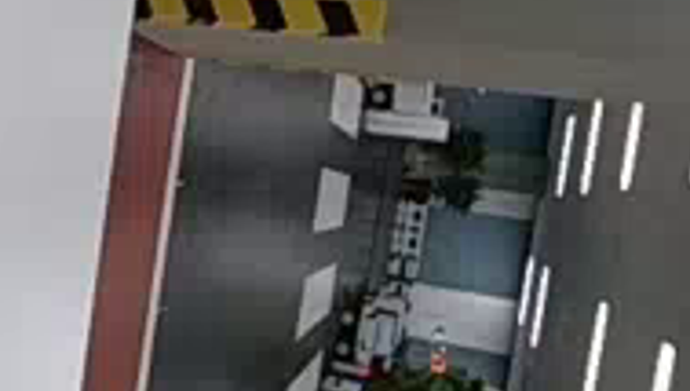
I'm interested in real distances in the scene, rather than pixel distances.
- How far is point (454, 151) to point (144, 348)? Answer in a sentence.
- The distance separating point (454, 151) and point (144, 348) is roughly 10.63 m.
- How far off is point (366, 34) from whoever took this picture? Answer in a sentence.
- Point (366, 34) has a depth from the camera of 2.07 m.
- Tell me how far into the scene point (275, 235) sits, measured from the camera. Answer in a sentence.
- The camera's distance to point (275, 235) comes out to 5.26 m.
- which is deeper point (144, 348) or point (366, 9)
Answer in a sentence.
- Between point (144, 348) and point (366, 9), the more distant from the lens is point (144, 348).
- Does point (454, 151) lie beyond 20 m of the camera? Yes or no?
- no
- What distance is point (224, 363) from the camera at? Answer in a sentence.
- The camera's distance to point (224, 363) comes out to 4.36 m.
